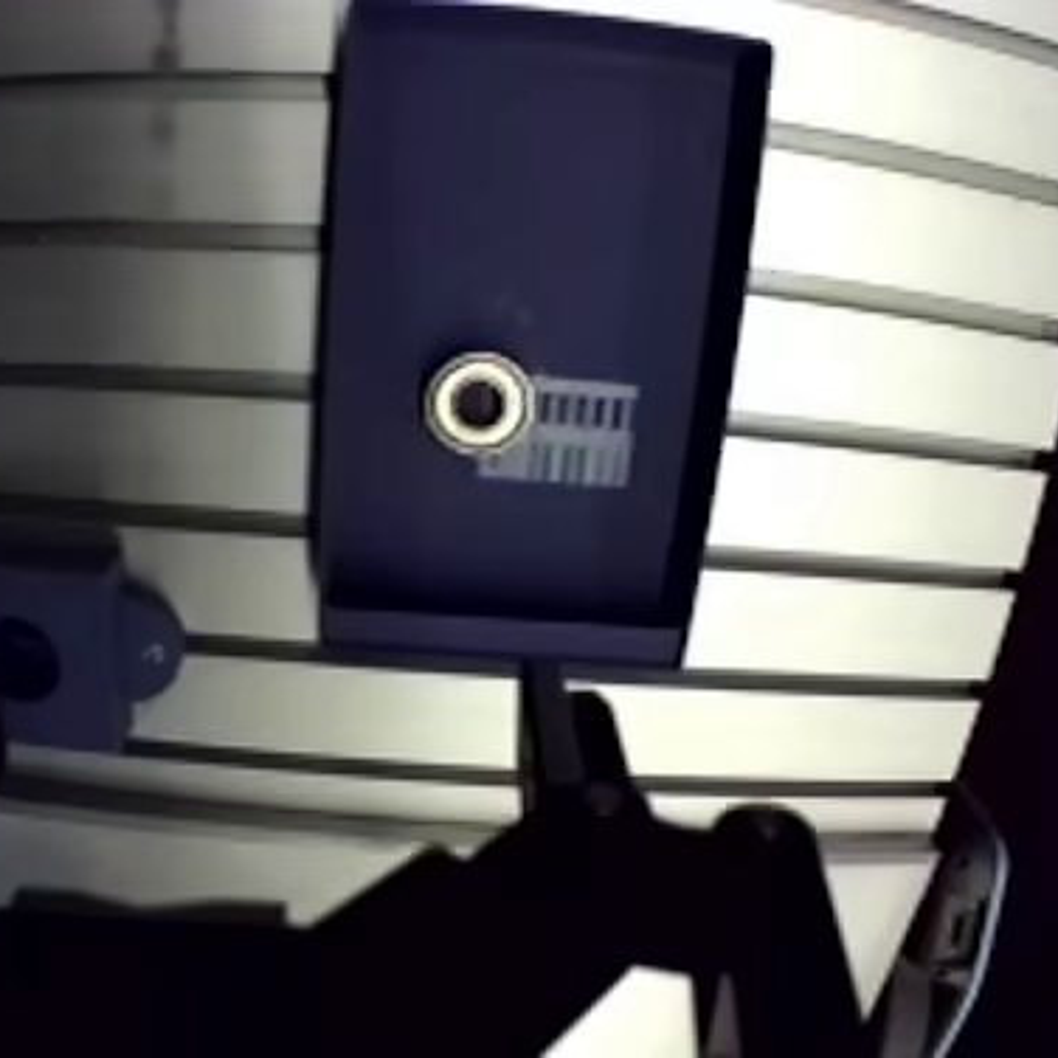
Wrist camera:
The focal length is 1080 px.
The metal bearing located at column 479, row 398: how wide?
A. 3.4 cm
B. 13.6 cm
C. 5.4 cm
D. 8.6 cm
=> A.
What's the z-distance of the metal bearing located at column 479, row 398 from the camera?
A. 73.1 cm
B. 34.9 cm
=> B.
